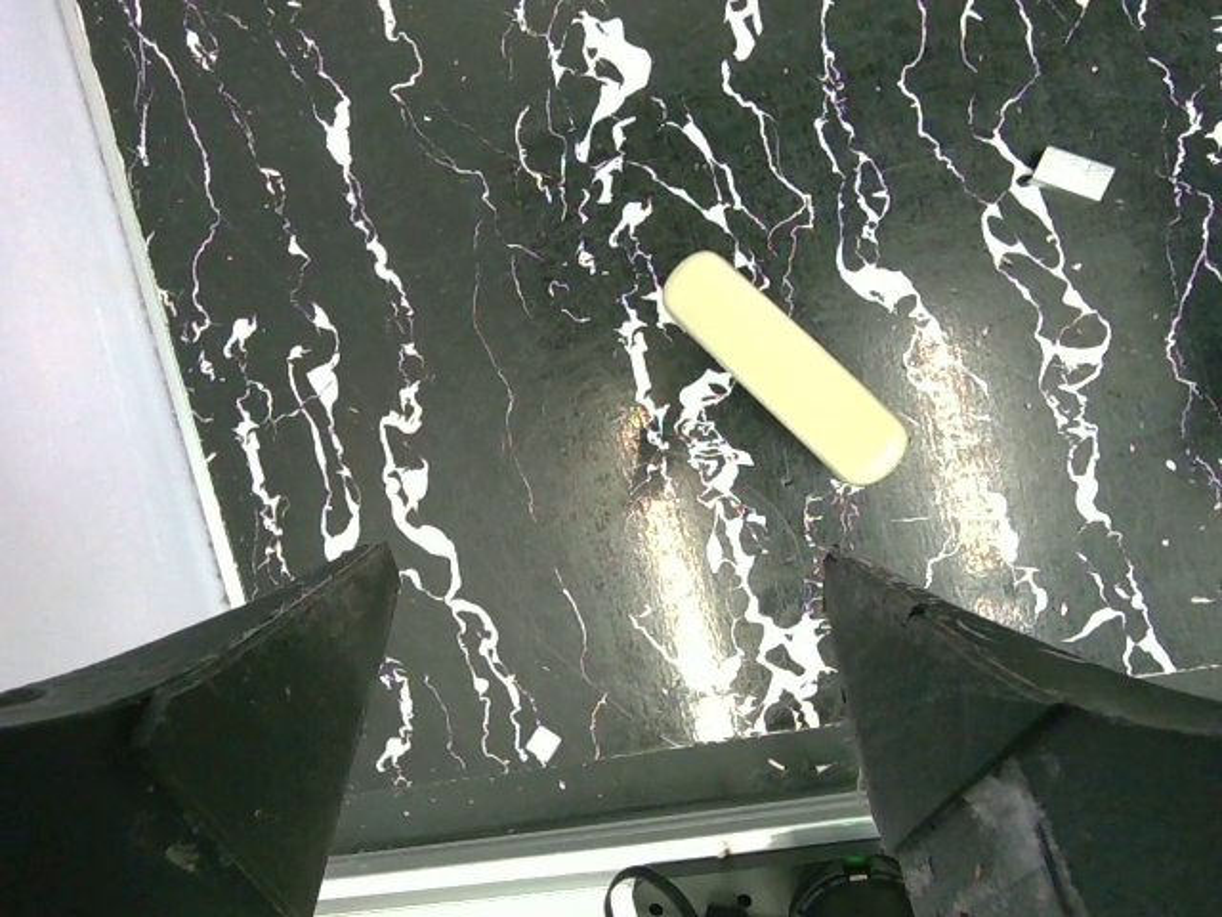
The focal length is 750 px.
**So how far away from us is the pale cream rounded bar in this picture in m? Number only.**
0.264

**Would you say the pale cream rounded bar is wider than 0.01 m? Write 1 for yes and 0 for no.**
1

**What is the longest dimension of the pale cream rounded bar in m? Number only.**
0.104

